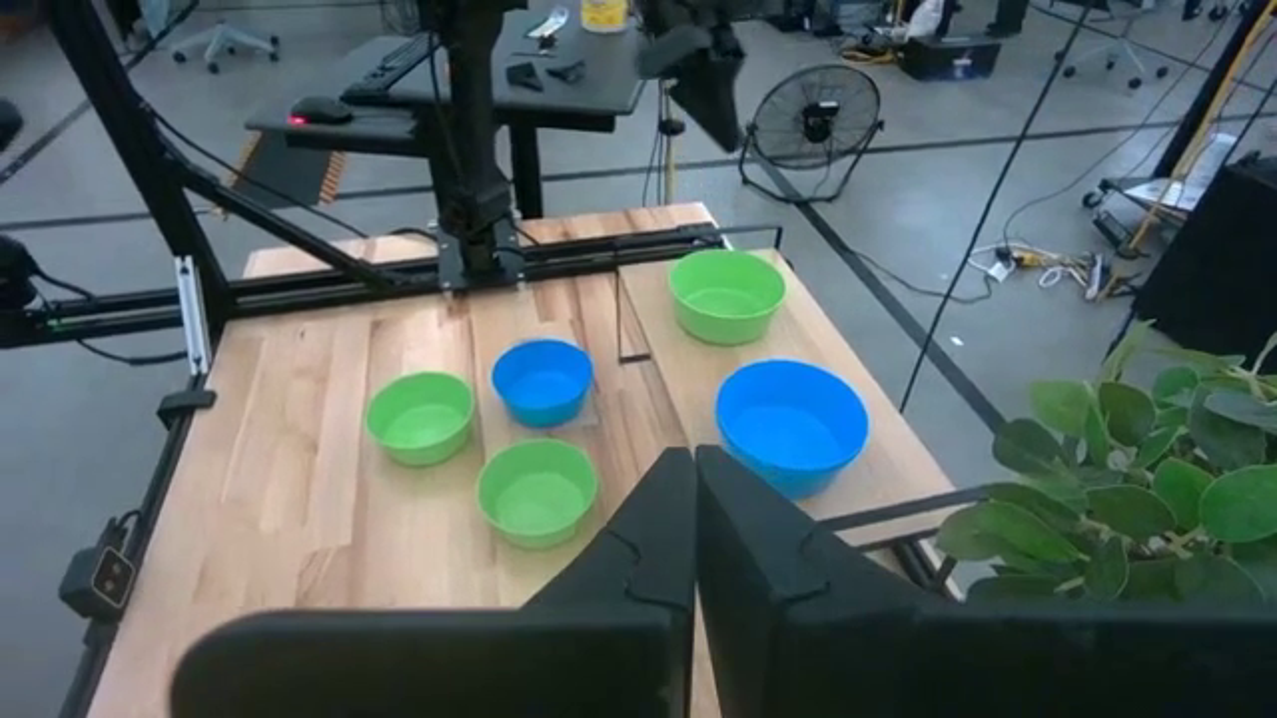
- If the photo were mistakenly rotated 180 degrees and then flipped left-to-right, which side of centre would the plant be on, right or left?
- Right
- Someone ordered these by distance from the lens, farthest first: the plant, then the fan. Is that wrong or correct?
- Wrong
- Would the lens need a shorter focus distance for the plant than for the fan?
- Yes
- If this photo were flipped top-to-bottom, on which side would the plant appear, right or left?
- Right
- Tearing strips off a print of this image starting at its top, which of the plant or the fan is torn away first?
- The fan
